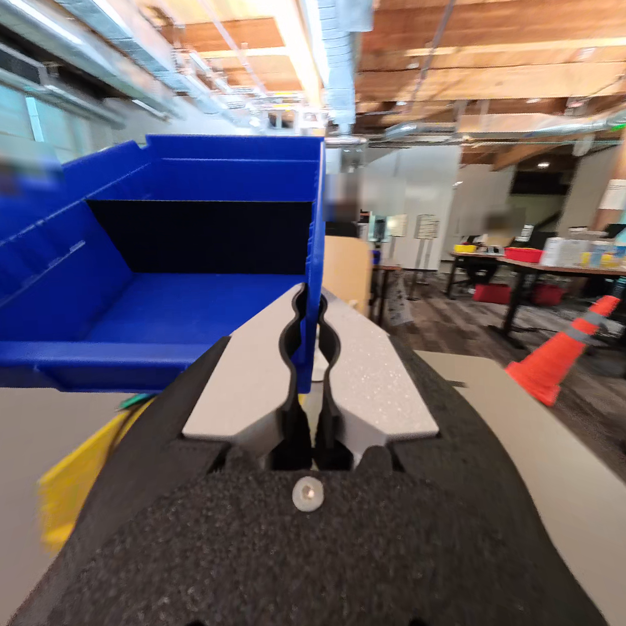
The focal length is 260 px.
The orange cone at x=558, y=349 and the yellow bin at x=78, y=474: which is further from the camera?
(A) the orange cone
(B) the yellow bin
(A)
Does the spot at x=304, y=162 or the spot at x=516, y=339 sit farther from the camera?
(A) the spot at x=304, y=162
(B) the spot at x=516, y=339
(B)
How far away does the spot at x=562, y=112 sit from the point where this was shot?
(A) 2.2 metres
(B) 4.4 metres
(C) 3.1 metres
(B)
